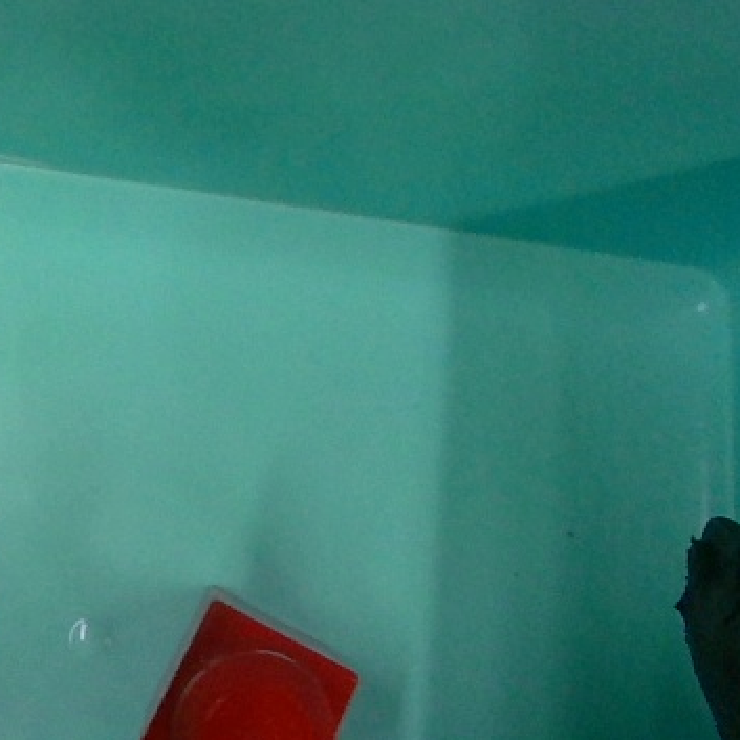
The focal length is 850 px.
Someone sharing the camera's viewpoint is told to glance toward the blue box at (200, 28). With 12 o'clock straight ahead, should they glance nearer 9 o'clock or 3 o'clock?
9 o'clock
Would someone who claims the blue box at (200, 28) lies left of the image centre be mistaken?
no
